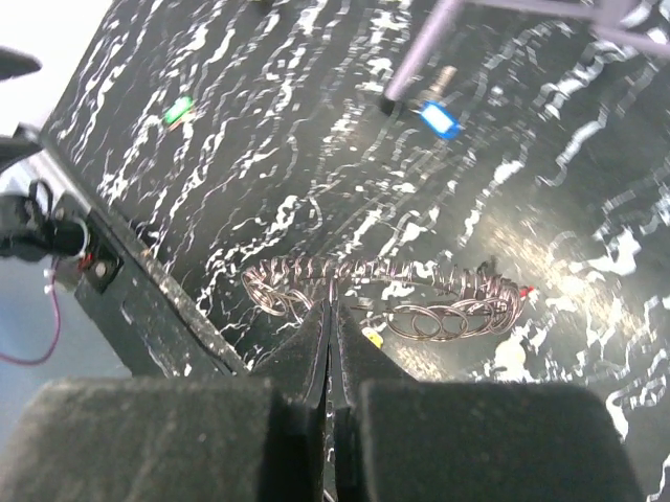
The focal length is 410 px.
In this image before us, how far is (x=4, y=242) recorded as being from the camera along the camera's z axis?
540mm

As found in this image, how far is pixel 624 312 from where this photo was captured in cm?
34.9

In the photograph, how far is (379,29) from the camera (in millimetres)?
478

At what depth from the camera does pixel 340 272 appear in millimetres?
461

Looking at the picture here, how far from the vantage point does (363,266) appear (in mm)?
455

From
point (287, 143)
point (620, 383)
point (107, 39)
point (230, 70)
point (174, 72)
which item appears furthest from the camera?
point (107, 39)

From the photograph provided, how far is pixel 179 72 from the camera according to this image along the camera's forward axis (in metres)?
0.613

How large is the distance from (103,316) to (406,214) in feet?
1.627

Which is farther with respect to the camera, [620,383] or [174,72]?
[174,72]

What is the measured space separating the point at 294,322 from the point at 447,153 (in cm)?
25.8

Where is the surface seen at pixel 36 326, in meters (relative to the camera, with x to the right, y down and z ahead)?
(-0.520, 0.125, 0.705)

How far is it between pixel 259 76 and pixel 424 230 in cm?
31.2

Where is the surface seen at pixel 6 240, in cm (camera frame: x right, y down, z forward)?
(-43.6, -2.0, 53.8)

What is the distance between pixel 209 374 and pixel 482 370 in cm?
34.1

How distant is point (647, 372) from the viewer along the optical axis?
1.111 feet

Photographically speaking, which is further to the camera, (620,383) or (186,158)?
(186,158)

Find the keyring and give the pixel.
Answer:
(427,321)

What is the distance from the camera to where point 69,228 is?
632 mm
